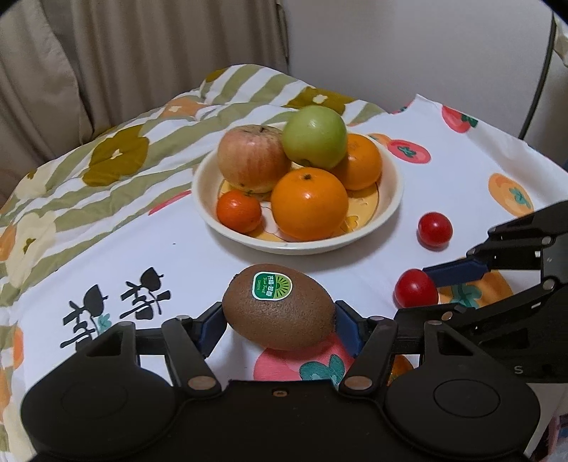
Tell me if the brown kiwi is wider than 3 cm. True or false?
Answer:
True.
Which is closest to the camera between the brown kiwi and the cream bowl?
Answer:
brown kiwi
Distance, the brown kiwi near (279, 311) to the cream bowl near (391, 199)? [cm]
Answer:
14.8
